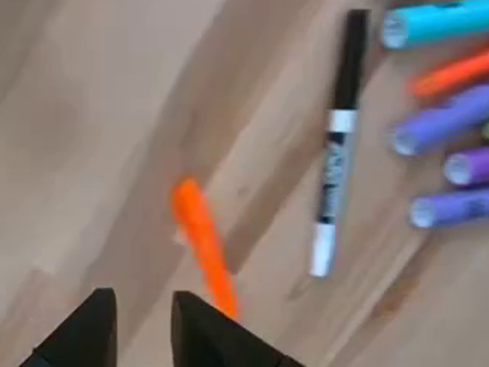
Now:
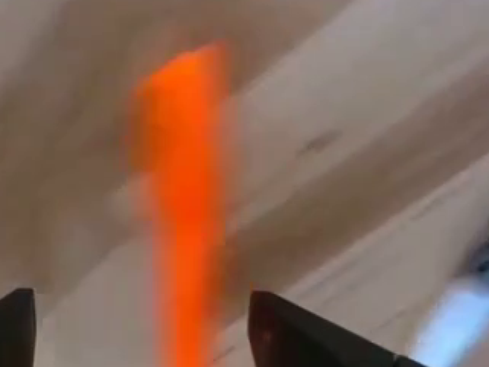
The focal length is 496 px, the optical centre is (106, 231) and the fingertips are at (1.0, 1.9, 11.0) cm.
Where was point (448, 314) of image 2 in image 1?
[321, 240]
